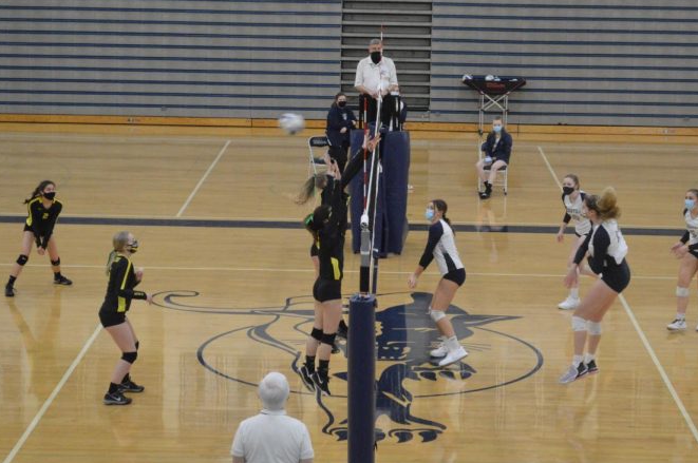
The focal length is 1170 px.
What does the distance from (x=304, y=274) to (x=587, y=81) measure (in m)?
15.2

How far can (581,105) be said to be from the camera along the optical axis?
94.2 feet

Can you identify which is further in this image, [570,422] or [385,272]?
[385,272]

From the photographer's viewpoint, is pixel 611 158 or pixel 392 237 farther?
pixel 611 158

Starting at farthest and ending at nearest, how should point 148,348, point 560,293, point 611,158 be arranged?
point 611,158 → point 560,293 → point 148,348

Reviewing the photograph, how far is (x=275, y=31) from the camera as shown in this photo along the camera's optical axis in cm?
2877

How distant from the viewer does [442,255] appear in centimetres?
1200

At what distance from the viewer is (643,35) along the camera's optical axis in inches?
1117

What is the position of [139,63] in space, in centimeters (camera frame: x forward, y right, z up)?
(2878, -511, 411)

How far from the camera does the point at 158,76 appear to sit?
28.8 m

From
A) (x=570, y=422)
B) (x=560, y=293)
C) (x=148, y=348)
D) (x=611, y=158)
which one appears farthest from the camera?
(x=611, y=158)

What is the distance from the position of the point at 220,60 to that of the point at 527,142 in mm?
7787

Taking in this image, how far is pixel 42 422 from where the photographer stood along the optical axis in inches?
409

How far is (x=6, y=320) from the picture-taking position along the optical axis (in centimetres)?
1335

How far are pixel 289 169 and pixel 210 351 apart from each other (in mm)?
11073

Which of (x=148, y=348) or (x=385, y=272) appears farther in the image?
(x=385, y=272)

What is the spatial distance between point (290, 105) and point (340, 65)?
5.18 ft

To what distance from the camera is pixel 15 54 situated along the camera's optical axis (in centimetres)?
2870

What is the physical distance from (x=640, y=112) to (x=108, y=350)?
64.0ft

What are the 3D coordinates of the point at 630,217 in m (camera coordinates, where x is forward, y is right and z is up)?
(19.06, 4.63, 0.23)

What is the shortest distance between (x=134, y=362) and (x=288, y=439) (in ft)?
17.6

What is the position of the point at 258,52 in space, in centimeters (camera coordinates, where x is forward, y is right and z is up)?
(2882, -223, 441)

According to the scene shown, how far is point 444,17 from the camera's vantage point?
28506 mm
